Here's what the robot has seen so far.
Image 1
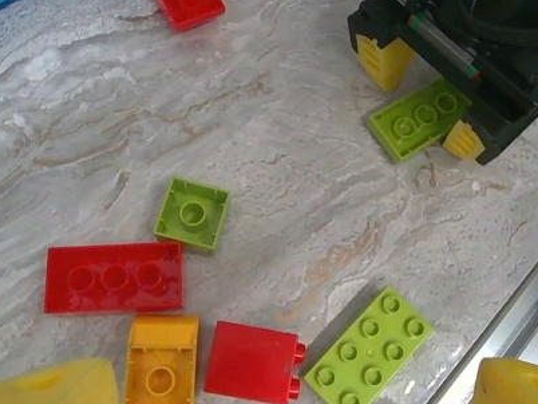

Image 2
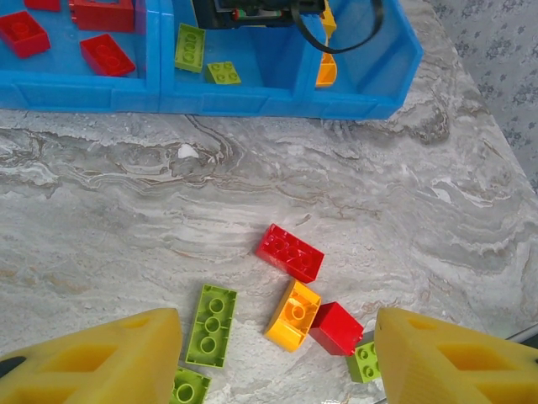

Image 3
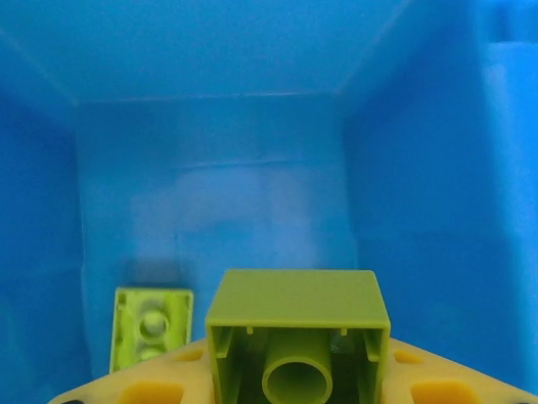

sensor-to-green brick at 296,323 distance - 67 mm
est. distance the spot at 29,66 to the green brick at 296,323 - 136 mm
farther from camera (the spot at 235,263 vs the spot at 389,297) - the spot at 235,263
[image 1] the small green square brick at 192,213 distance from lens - 276 mm
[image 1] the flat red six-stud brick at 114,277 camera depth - 258 mm
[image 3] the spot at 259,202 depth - 191 mm
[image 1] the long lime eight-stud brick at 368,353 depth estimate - 254 mm
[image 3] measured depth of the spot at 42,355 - 136 mm
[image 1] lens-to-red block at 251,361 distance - 239 mm
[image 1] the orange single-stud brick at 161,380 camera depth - 246 mm
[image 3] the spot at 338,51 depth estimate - 159 mm
